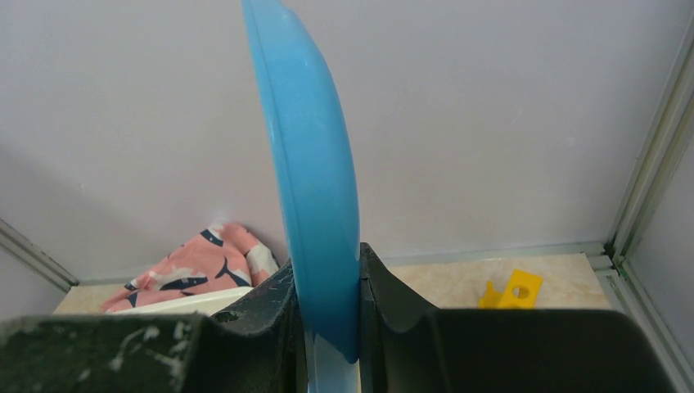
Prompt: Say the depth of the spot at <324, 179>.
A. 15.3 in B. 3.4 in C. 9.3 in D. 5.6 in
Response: B

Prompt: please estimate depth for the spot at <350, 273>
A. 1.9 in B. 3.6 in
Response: B

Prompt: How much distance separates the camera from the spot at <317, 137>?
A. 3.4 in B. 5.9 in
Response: A

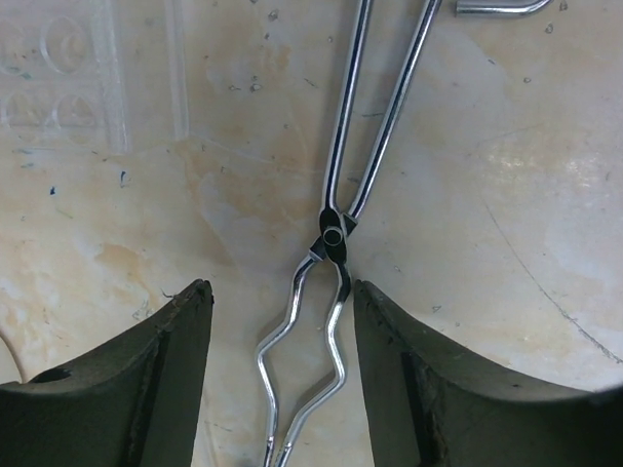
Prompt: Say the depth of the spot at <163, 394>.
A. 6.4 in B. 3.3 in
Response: B

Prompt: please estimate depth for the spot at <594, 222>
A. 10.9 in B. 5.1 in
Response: B

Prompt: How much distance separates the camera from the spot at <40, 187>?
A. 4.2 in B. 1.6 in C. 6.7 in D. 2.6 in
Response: C

